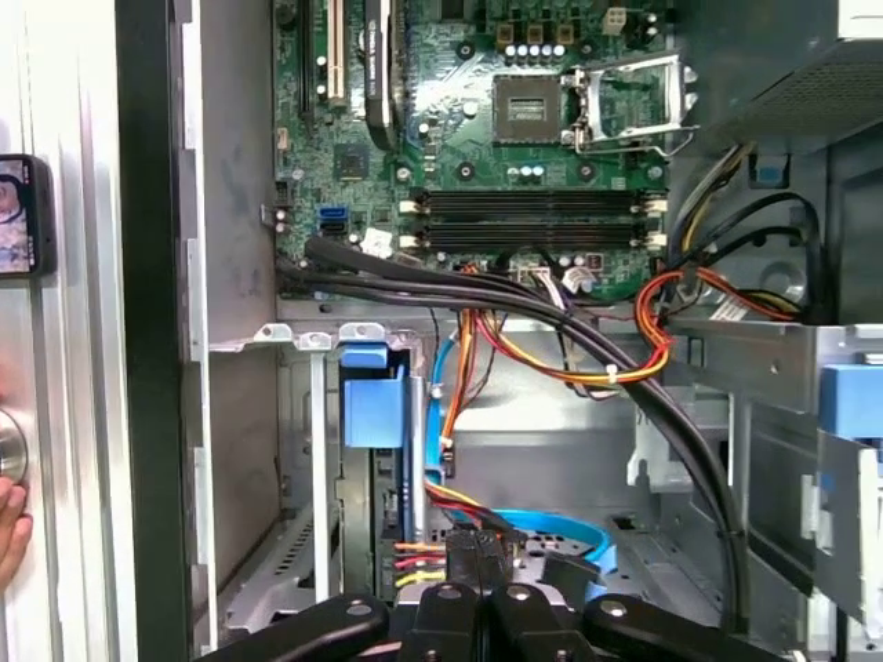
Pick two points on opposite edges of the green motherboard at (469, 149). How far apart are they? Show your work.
True span: about 22.2 cm
Edges: (276, 149), (639, 149)
Span in pixels = 639 - 276 = 363 px
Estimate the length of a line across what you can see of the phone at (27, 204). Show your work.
True span: about 7.8 cm
Edges: (27, 155), (27, 276)
Span in pixels = 276 - 155 = 121 px
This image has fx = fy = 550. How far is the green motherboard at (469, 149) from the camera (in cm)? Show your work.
Distance = focal length * true span / span in pixels = 550 * 22.2 / 363 = 33.6 cm
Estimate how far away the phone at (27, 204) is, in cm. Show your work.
Distance = focal length * true span / span in pixels = 550 * 7.8 / 121 = 35.5 cm
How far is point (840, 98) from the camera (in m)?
0.254
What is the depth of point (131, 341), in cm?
19.1
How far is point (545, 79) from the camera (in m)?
0.335
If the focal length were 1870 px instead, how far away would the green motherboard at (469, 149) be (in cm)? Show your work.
Distance = focal length * true span / span in pixels = 1870 * 22.2 / 363 = 114.4 cm
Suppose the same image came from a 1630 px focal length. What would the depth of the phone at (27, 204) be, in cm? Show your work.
Distance = focal length * true span / span in pixels = 1630 * 7.8 / 121 = 105.1 cm
